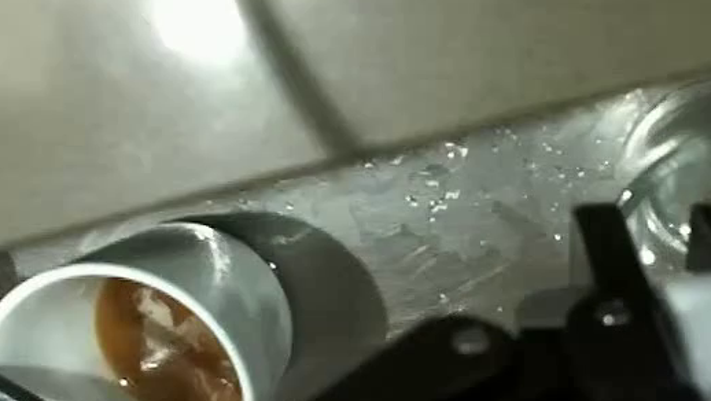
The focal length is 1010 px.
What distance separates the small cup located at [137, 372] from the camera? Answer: 377 mm.
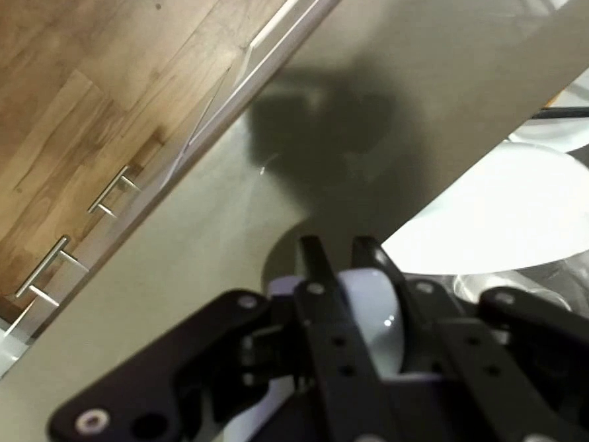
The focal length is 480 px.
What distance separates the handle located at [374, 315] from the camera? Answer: 129 mm.
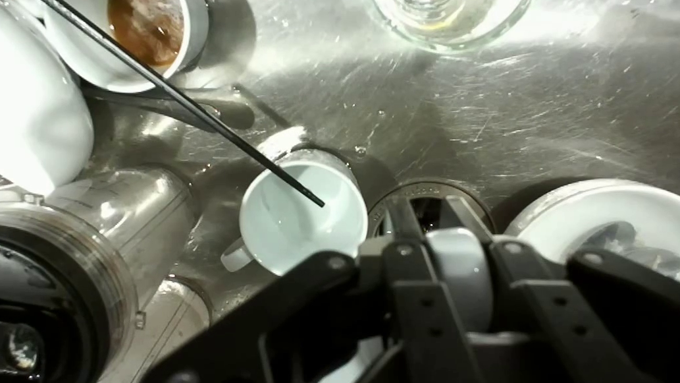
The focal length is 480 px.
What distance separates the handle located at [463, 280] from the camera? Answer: 128 mm.
